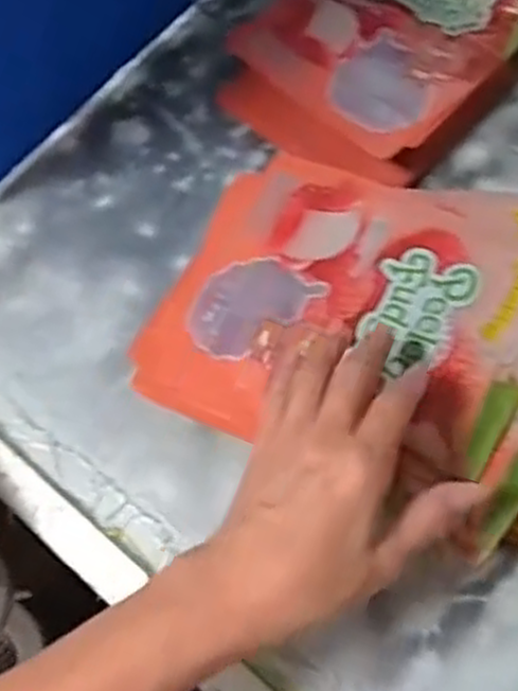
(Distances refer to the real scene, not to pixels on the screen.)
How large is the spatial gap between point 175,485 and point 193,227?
18.2 centimetres

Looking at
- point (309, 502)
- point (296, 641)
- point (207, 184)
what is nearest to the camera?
point (309, 502)

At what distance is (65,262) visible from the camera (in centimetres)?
56.1

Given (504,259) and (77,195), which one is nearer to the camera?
(504,259)

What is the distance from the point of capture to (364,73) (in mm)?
549

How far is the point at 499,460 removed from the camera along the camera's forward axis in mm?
422

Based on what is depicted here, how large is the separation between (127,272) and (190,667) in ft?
0.964

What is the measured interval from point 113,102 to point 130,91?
16mm

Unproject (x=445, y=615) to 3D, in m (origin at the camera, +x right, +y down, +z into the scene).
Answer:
(0.103, 0.148, 0.440)

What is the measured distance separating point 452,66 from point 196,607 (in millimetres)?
398

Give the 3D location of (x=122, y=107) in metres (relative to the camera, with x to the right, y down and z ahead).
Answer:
(-0.101, -0.178, 0.607)

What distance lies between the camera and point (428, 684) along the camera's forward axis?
0.429 meters

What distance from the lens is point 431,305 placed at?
1.520 ft

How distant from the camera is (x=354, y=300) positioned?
0.477 meters

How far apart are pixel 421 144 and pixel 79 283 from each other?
24.7 centimetres

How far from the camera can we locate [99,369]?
52.2 centimetres

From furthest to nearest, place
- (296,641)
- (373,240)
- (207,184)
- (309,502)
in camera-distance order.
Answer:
(207,184), (373,240), (296,641), (309,502)

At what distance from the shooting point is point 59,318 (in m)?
0.546

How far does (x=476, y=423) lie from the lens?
42.6 cm

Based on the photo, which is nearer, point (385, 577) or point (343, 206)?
point (385, 577)

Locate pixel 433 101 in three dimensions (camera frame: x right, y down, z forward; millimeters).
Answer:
(118, -165, 536)

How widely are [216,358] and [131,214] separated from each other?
0.478ft

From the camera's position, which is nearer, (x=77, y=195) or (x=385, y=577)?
(x=385, y=577)
